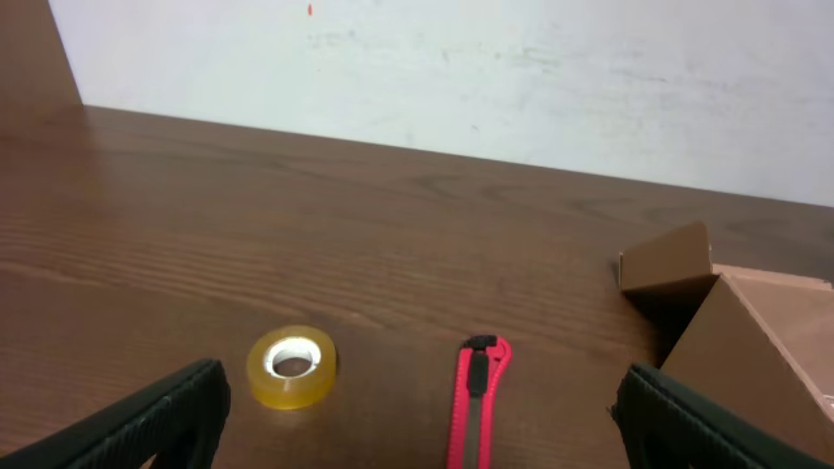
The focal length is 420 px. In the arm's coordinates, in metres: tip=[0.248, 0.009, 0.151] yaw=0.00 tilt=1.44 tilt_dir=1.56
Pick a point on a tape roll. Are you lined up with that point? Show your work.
Tape roll: pixel (284, 392)
Going straight down, the gripper lands: below the picture
Offset right in the picture: about -0.067 m
Offset up in the picture: about 0.101 m
Picture right, in the arm's axes = (cos(yaw), sin(yaw)) = (cos(0.00), sin(0.00)) = (1.000, 0.000)
Picture up, in the arm's axes = (-sin(yaw), cos(yaw)) = (0.000, 1.000)
Move = offset right * picture right + offset up * picture up = -0.067 * (1.000, 0.000) + 0.101 * (0.000, 1.000) = (-0.067, 0.101) m
Target = tip + move = (0.248, 0.009) + (-0.067, 0.101) = (0.181, 0.110) m
Distance to move = sqrt((-0.067)^2 + 0.101^2) = 0.121 m
Lined up (within 0.02 m)? 0.121 >= 0.02, so no
